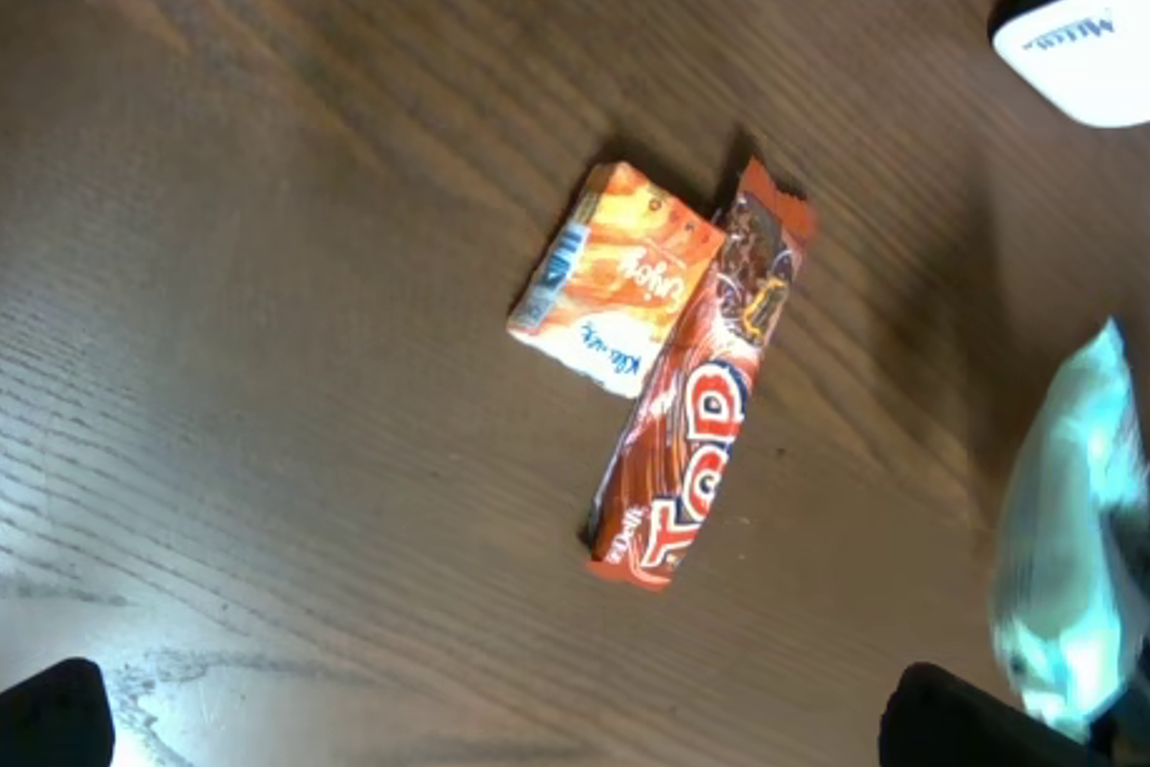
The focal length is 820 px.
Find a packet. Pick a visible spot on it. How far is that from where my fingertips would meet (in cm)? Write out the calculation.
Where the fingertips would meet: at (484, 708), depth ≈ 9.5 cm
Packet: at (672, 454), depth ≈ 32.8 cm
Forward = object depth − fingertip depth = 32.8 − 9.5 = 23.3 cm
Right of the fingertips ≈ 7.3 cm
Down from the fingertips ≈ -2.0 cm
Distance = √(forward² + right² + down²) = √(23.3² + 7.3² + (-2.0)²) = 24.5 cm
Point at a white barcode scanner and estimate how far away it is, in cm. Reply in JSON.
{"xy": [1133, 41], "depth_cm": 31.9}
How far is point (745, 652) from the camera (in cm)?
39.4
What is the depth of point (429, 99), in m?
0.29
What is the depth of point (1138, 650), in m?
0.26
